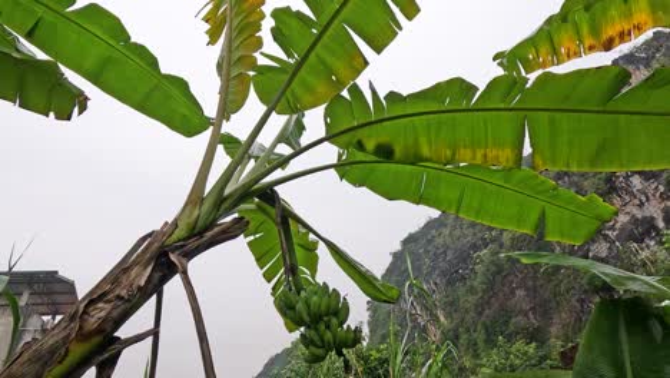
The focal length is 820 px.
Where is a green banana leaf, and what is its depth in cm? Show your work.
Position in the image: (483, 196)
Opposite edges: (337, 168), (609, 219)
Apparent size = sqrt((609 - 337)^2 + (219 - 168)^2) = 277 px
True size ≈ 161.4 cm
Distance = focal length * true size / apparent size = 820 * 161.4 / 277 = 477.8 cm
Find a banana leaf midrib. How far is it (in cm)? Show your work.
Position in the image: (423, 166)
Opposite edges: (259, 186), (600, 221)
Apparent size = sqrt((600 - 259)^2 + (221 - 186)^2) = 343 px
True size ≈ 196.3 cm
Distance = focal length * true size / apparent size = 820 * 196.3 / 343 = 469.3 cm
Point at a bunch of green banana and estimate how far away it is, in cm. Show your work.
Position in the image: (319, 320)
Opposite edges: (287, 289), (348, 348)
Apparent size = sqrt((348 - 287)^2 + (348 - 289)^2) = 85 px
True size ≈ 38.1 cm
Distance = focal length * true size / apparent size = 820 * 38.1 / 85 = 367.6 cm
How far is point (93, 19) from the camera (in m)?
4.292
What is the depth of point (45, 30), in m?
4.371
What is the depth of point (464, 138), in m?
4.292
